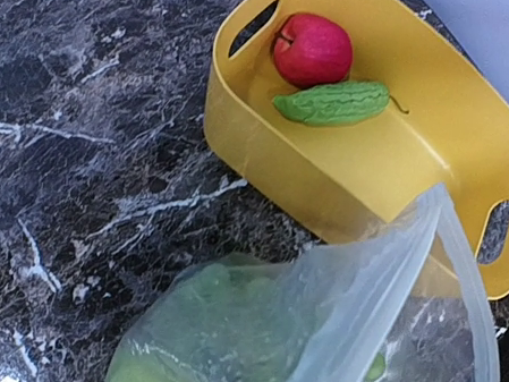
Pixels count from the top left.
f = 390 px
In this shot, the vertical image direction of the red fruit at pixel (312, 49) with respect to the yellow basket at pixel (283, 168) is up.
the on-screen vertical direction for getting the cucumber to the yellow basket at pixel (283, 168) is down
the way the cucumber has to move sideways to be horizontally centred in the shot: left.
